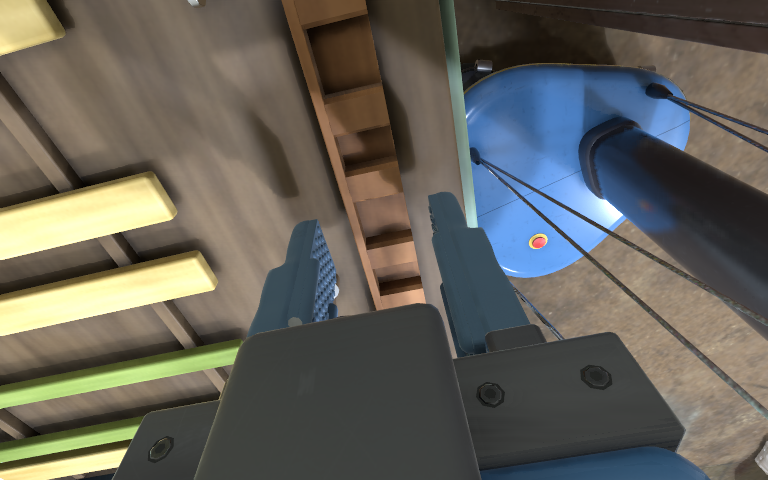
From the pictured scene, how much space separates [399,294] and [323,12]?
4.94 inches

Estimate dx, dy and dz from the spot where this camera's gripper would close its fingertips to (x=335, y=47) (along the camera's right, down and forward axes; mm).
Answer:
(-15, -67, -23)

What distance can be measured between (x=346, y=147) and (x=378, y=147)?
0.013 metres

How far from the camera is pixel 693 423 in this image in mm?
2027

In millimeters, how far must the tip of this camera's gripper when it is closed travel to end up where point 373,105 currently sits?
51

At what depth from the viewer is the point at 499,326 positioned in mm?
88

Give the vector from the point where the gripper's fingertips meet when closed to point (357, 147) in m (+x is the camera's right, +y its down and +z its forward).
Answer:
(-0.009, -0.036, -0.003)

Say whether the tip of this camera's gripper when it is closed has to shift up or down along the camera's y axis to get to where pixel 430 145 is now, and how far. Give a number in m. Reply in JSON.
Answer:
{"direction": "up", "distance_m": 0.040}

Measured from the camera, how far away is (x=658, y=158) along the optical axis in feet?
2.143

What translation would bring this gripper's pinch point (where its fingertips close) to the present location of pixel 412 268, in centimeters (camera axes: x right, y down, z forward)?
(1.7, 1.7, 3.4)

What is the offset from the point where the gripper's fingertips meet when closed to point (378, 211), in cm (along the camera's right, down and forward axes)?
(-0.1, -1.1, 1.5)

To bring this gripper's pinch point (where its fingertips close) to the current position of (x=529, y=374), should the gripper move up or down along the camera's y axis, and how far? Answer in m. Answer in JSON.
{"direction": "down", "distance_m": 0.026}

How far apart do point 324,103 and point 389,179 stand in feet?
0.127

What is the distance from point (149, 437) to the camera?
7.2 centimetres

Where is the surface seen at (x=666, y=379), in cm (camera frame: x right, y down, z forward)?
(134.4, 66.3, 179.1)

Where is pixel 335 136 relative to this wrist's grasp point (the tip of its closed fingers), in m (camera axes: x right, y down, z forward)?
(-0.017, -0.038, -0.013)

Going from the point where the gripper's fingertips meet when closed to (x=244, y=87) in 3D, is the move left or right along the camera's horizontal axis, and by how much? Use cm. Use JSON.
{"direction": "left", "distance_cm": 5.4}

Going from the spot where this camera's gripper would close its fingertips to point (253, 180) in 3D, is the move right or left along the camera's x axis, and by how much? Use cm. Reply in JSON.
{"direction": "left", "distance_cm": 5.9}

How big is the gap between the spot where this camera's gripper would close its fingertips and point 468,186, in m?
0.062

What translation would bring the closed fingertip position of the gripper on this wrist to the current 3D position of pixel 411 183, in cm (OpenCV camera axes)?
(1.5, -2.5, 2.1)
